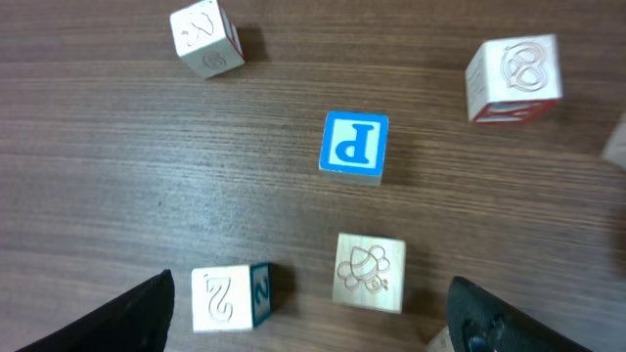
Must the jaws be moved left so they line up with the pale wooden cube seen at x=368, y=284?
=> no
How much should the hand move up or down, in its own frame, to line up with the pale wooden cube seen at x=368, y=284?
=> down: 0.030 metres
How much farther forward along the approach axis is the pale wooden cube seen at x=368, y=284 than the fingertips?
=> 0.035 metres
